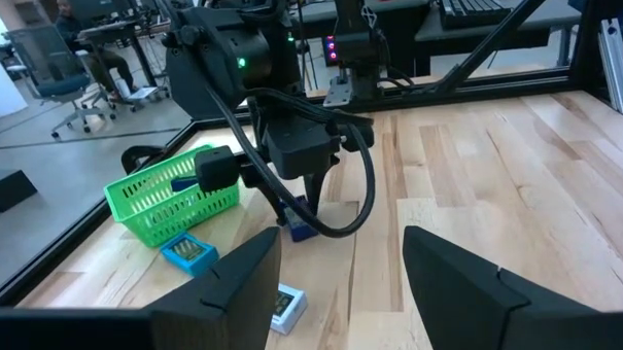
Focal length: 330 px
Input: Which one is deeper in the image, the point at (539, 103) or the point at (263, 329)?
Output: The point at (539, 103)
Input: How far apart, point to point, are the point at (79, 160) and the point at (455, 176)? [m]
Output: 3.63 meters
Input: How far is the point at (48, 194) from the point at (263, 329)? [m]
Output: 3.33 meters
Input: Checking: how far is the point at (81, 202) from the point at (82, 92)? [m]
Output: 1.80 meters
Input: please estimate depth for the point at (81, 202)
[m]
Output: 2.44 meters
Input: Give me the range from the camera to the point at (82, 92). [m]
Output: 3.62 meters
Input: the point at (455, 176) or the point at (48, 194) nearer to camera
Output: The point at (455, 176)
